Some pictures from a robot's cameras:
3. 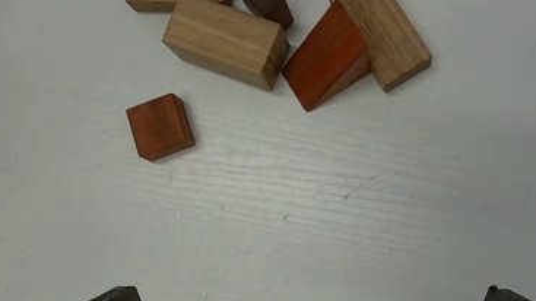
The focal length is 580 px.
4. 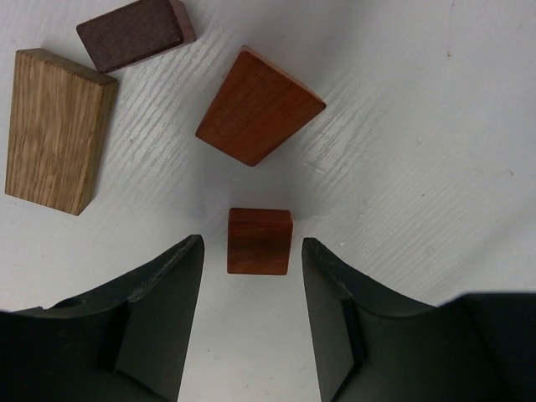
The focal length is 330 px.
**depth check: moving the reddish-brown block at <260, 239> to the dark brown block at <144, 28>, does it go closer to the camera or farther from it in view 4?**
closer

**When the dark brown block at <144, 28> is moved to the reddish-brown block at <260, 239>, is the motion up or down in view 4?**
down

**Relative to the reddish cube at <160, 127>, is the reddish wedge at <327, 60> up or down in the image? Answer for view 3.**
up

